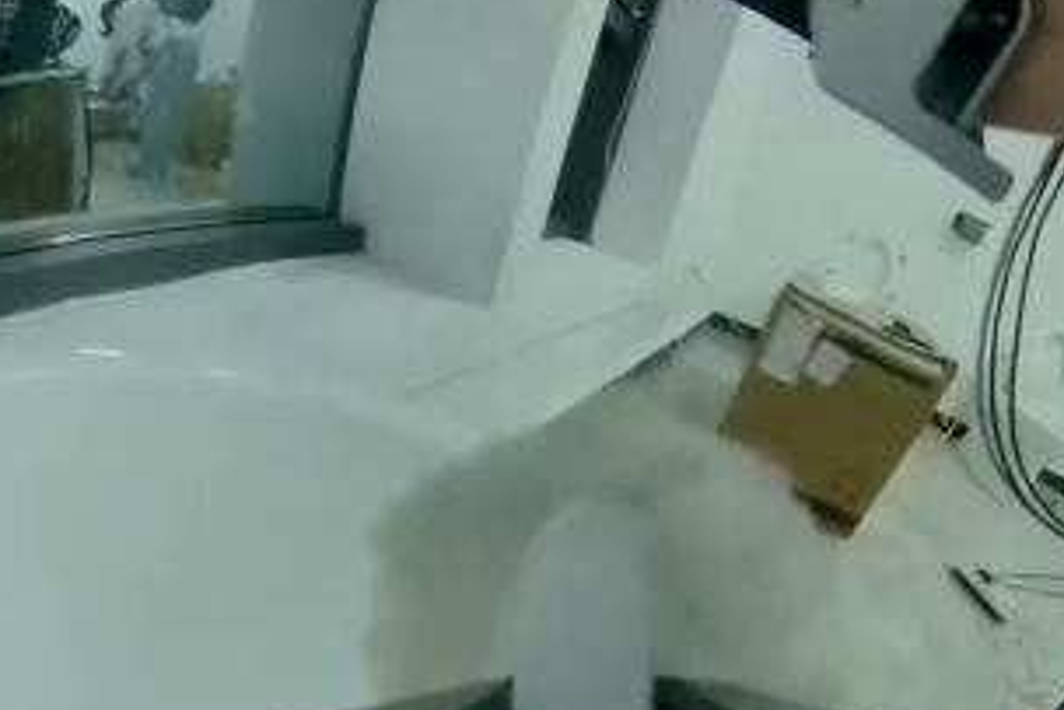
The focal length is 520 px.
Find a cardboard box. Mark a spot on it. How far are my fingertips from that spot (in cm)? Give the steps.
Where the fingertips would meet: at (631, 663), depth: about 11.0 cm
Cardboard box: at (834, 403), depth: about 129.7 cm
Forward = object depth - fingertip depth = 129.7 - 11.0 = 118.7 cm
Right of the fingertips: about 61.3 cm
Down from the fingertips: about -10.0 cm
Distance = sqrt(forward^2 + right^2 + down^2) = sqrt(118.7^2 + 61.3^2 + (-10.0)^2) = 134.0 cm
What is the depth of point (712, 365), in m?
2.265
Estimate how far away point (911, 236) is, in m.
2.308
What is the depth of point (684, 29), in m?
1.243
